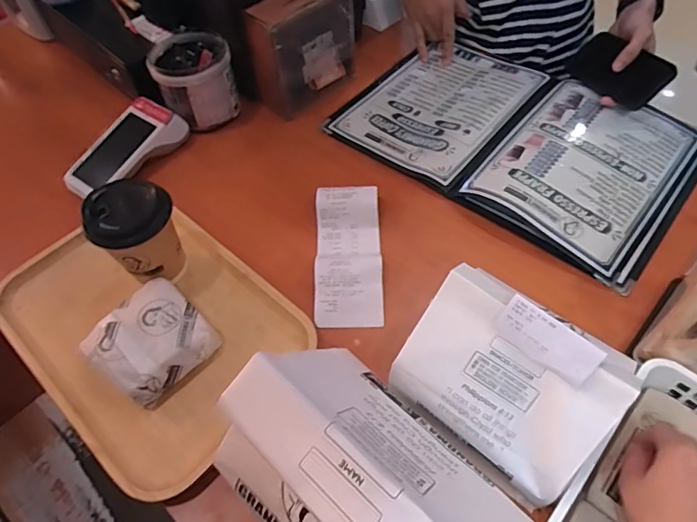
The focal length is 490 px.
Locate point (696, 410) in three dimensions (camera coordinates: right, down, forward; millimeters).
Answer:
(322, 138, 449)

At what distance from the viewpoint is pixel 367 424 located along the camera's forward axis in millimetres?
355

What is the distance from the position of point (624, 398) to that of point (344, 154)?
18.36 inches

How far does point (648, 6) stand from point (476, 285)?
1.878 ft

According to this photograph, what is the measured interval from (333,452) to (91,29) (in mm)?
831

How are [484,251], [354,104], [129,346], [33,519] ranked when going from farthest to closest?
1. [33,519]
2. [354,104]
3. [484,251]
4. [129,346]

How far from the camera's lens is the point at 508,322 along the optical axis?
1.294 ft

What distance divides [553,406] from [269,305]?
30.1cm

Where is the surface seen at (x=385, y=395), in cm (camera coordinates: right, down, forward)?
(3.2, 11.6, 41.7)

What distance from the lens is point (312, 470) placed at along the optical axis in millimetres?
307

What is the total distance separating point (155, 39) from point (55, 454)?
113.1 cm

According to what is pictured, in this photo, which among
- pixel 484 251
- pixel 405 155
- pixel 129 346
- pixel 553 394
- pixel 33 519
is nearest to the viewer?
pixel 553 394

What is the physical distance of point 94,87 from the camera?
1093 mm

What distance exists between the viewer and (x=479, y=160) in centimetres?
65.7

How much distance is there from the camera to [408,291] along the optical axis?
1.834 ft

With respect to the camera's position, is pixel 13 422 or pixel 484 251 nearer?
pixel 484 251

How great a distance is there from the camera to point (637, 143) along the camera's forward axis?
65.8 cm

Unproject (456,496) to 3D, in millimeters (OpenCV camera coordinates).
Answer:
(73, 160, 330)

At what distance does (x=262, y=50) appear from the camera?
0.67m

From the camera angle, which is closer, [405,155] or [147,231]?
[147,231]

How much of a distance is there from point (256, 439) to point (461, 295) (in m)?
0.20

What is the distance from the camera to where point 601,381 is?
14.48 inches
